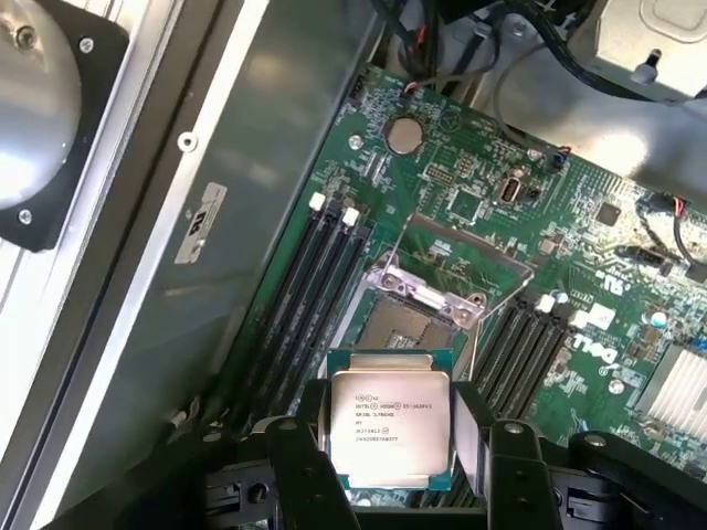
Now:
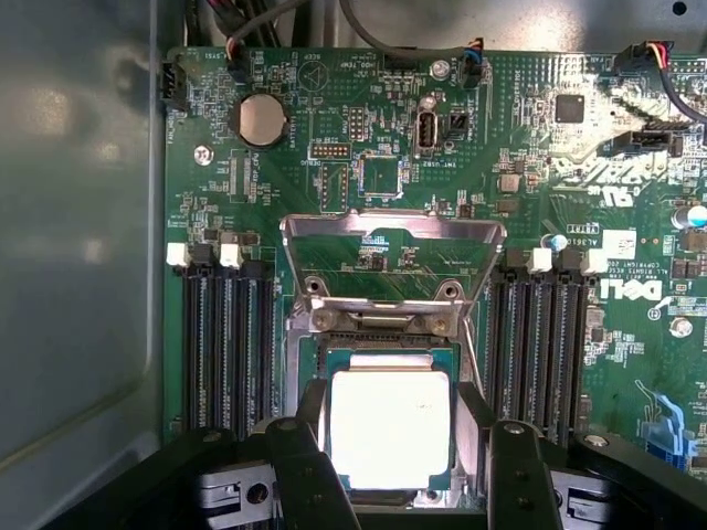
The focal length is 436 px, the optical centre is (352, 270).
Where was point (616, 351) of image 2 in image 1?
[567, 385]
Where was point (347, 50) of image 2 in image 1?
[480, 113]
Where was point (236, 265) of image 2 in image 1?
[352, 224]
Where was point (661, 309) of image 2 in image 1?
[609, 370]
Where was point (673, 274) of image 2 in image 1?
[627, 350]
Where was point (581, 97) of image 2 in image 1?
[619, 210]
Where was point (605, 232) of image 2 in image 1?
[595, 304]
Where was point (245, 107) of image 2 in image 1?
[397, 123]
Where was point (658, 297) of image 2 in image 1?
[611, 361]
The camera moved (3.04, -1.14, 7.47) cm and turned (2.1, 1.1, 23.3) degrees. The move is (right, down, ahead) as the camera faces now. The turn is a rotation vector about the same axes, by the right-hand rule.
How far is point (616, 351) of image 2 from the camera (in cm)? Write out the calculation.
Match in image 1: (567, 385)
Lens distortion: small
With the camera's turn undone = (567, 385) rotated by (-2.1, -1.1, -23.3) degrees = (589, 308)
Disparity in y = 308 − 351 = -43 px
Pixels from centre = 308 − 270 = 38 px
Depth = (focal length × move down − pixels from centre × move ahead) / disparity = (436 × (-1.14) − 38 × 7.47) / (-43) = (-497.04 − 283.86) / (-43) = -780.9 / (-43) = 18.2 cm
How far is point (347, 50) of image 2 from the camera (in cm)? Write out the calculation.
Match in image 1: (480, 113)
Lens distortion: small
With the camera's turn undone = (480, 113) rotated by (-2.1, -1.1, -23.3) degrees = (402, 96)
Disparity in x = 402 − 347 = 55 px
Pixels from centre = 402 − 352 = 50 px
Depth = (focal length × move right − pixels from centre × move ahead) / disparity = (436 × 3.04 − 50 × 7.47) / 55 = (1325.44 − 373.5) / 55 = 951.94 / 55 = 17.3 cm
